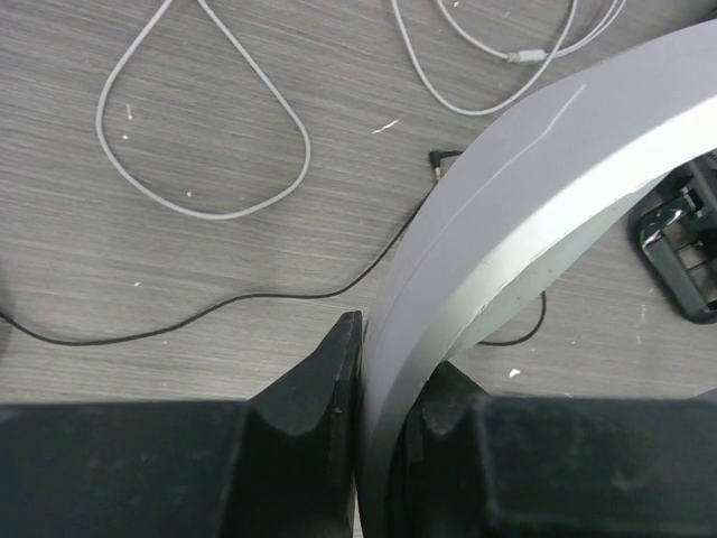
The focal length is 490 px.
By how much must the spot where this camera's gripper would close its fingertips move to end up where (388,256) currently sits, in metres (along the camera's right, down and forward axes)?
(0.019, -0.029, 0.243)

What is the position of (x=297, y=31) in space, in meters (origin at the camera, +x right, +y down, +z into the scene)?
(-0.046, -0.180, 0.370)

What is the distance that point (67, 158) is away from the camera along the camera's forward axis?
1.098 feet

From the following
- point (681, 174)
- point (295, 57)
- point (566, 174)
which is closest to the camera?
point (566, 174)

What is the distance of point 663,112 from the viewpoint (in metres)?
0.063

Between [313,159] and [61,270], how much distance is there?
0.191 m

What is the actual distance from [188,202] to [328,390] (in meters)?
0.299

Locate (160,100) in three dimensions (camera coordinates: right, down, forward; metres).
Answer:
(-0.139, -0.119, 0.348)

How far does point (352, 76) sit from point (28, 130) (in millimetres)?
227

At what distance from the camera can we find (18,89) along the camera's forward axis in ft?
1.071

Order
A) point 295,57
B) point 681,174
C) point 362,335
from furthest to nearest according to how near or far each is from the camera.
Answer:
1. point 681,174
2. point 295,57
3. point 362,335

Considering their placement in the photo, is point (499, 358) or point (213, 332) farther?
point (499, 358)

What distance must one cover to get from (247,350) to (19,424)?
1.125 ft

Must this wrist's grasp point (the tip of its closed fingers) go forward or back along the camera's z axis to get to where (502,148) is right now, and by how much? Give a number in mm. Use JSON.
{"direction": "back", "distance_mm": 65}

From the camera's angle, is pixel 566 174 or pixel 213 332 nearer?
pixel 566 174

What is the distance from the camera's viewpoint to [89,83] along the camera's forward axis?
336mm

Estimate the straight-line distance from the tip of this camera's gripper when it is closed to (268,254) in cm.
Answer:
23.4

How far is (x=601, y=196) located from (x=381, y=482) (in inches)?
2.47

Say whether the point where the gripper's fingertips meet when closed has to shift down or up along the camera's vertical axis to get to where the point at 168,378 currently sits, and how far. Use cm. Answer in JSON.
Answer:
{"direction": "down", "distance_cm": 6.0}

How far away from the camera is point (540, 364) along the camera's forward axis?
433mm

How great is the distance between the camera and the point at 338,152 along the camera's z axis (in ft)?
1.249

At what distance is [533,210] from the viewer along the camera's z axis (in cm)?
6.8

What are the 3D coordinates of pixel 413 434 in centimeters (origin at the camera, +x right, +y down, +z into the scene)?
(0.8, 2.3, 6.8)

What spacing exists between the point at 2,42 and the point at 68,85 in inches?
1.72

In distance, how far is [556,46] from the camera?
42.0 cm

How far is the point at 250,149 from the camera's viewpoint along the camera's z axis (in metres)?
0.364
